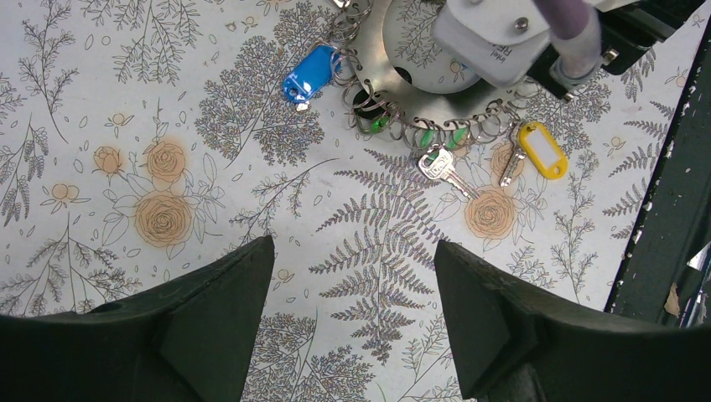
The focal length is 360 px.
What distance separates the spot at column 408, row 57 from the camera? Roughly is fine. 10 in.
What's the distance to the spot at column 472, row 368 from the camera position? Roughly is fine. 4 in.
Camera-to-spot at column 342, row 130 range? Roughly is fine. 10 in.
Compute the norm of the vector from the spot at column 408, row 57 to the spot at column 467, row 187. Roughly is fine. 4 in.
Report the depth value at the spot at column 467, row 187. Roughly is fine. 11 in.
